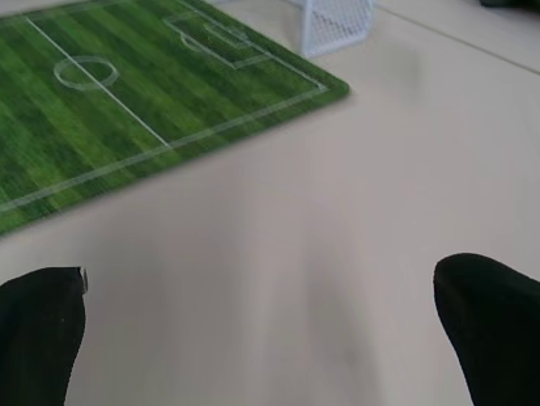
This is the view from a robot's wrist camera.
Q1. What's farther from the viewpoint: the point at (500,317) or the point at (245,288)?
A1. The point at (245,288).

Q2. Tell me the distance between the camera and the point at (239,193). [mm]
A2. 225 mm.

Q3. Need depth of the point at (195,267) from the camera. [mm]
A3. 189 mm.

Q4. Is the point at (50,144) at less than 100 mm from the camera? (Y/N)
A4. N.

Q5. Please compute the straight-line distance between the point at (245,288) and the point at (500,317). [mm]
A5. 113 mm.

